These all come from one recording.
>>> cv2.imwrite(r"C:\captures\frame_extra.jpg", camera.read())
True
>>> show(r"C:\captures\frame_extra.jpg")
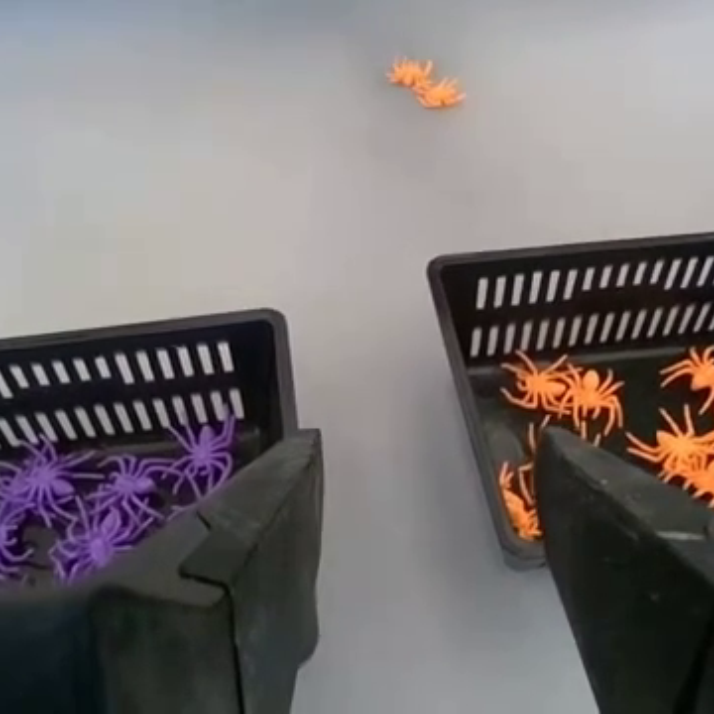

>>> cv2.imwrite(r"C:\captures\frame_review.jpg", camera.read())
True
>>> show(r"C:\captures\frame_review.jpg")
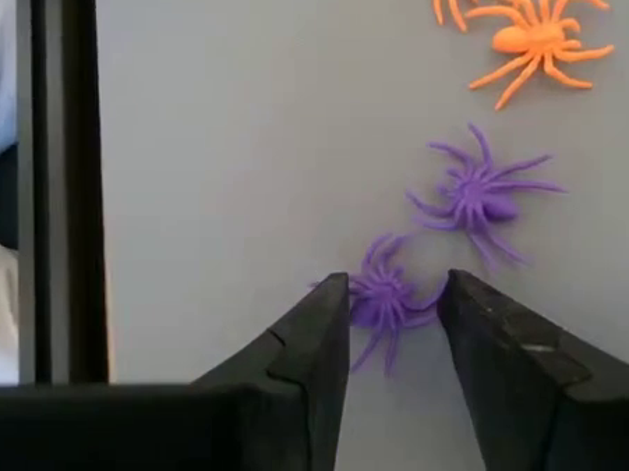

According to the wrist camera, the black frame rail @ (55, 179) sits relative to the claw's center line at 2.3 cm up.
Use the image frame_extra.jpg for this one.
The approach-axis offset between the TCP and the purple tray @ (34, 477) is 10.5 cm.
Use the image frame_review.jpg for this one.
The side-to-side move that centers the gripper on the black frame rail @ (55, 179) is 9.6 cm left.
